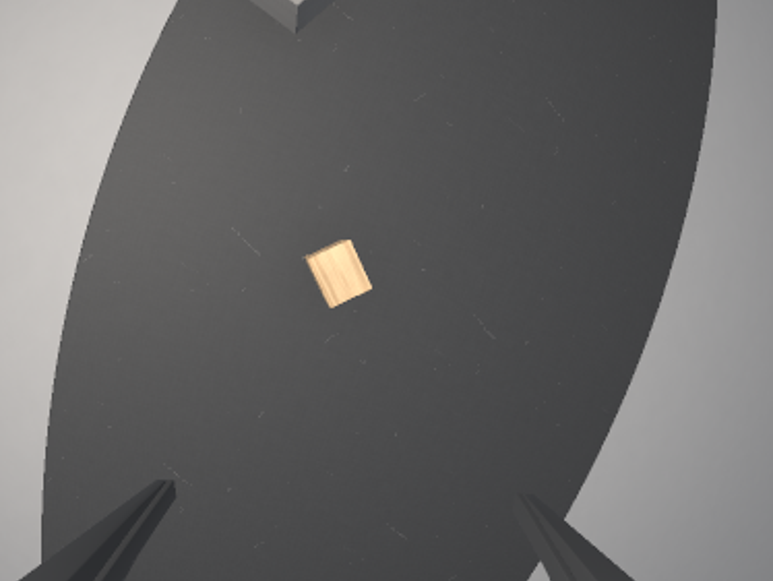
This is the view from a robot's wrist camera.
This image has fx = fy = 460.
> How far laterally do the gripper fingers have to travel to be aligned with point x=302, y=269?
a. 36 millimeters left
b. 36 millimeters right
a
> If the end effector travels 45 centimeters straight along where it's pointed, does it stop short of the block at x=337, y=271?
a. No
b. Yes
a
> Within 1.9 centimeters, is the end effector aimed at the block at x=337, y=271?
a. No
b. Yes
a
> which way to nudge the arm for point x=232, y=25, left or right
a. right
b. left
b
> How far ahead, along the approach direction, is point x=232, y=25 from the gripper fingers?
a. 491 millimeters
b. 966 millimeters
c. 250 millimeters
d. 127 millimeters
c
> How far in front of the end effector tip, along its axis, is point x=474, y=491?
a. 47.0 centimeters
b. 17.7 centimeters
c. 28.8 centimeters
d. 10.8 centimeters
c
